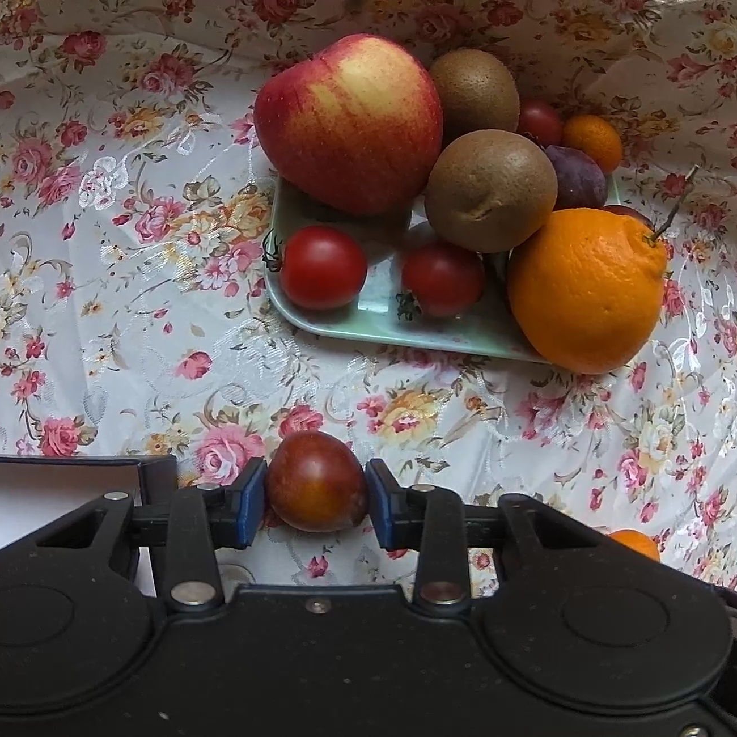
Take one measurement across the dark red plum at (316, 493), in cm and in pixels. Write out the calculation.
Real size ≈ 3.4 cm
Edge pixels: (316, 430), (316, 532)
Size in the image = 532 - 430 = 102 px
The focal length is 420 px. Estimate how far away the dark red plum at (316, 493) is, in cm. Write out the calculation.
Distance from the camera = focal length × real size / size in the image = 420 × 3.4 / 102 = 14.0 cm
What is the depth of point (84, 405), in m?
0.17
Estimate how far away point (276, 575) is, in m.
0.16
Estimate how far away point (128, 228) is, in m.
0.18
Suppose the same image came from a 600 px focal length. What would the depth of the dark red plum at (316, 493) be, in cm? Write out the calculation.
Distance from the camera = focal length × real size / size in the image = 600 × 3.4 / 102 = 20.0 cm
